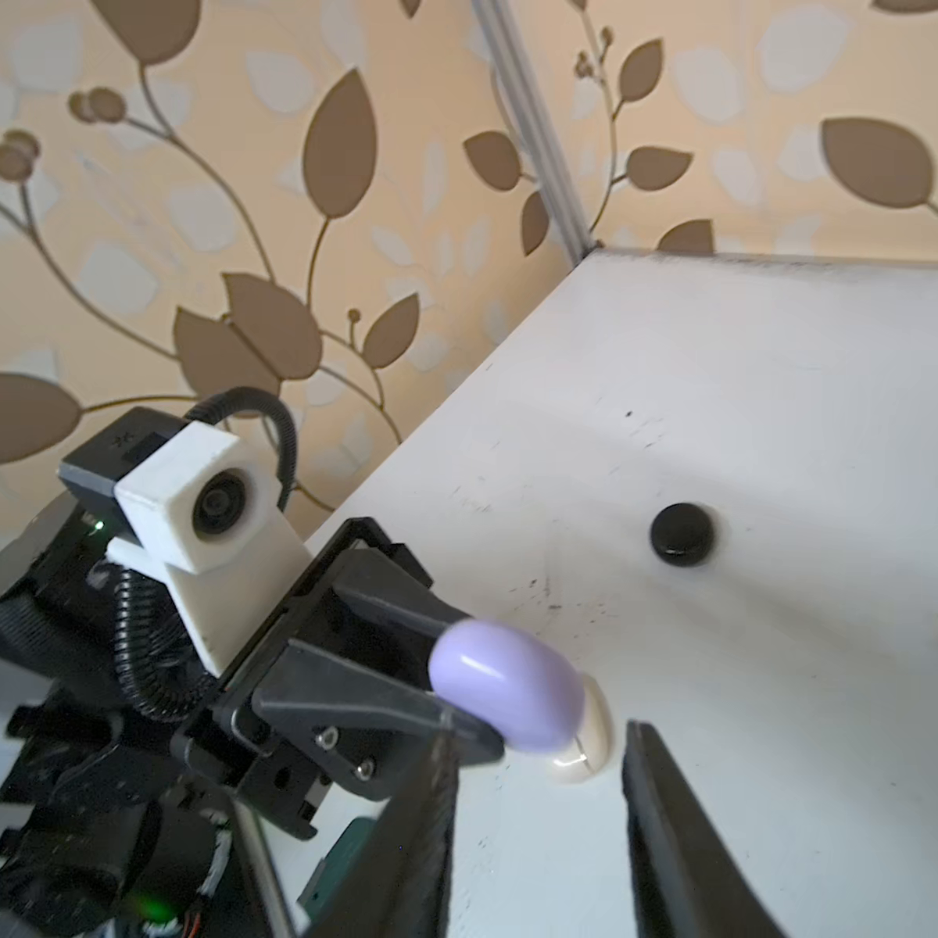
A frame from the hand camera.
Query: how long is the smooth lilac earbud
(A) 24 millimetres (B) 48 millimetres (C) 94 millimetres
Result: (B)
